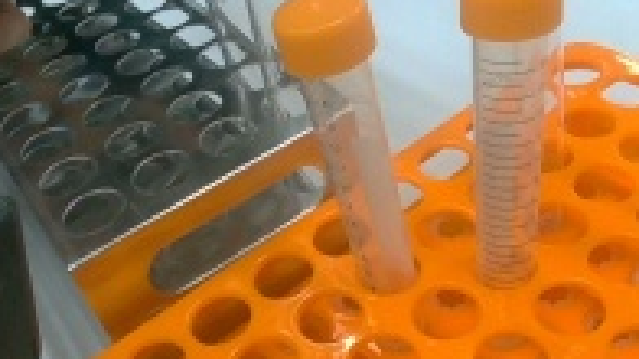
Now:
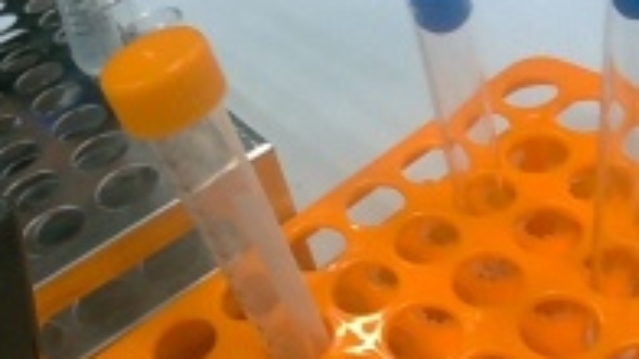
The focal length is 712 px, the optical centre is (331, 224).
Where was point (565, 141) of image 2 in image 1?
[613, 113]
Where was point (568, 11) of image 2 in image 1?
[586, 11]
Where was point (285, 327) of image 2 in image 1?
[378, 259]
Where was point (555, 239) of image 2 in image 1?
[608, 195]
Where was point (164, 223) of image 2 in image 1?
[265, 168]
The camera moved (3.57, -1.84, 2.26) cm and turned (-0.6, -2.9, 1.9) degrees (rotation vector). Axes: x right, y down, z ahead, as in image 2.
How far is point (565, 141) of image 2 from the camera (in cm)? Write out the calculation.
In image 1: (613, 113)
Lens distortion: small
Corrected for the turn = (613, 113) rotated by (0.6, 2.9, -1.9) degrees = (652, 93)
Parallax in x = 652 - 565 = 87 px
Pixels from centre = 652 - 331 = 321 px
Depth = (focal length · move right - pixels from centre · move ahead) / parallax = (712 · 3.57 - 321 · 2.26) / 87 = (2541.84 - 725.46) / 87 = 1816.38 / 87 = 20.9 cm
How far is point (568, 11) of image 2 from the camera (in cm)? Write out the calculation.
In image 1: (586, 11)
Lens distortion: small
Corrected for the turn = (586, 11) rotated by (0.6, 2.9, -1.9) degrees = (621, -11)
Parallax in x = 621 - 568 = 53 px
Pixels from centre = 621 - 331 = 290 px
Depth = (focal length · move right - pixels from centre · move ahead) / parallax = (712 · 3.57 - 290 · 2.26) / 53 = (2541.84 - 655.4) / 53 = 1886.44 / 53 = 35.6 cm
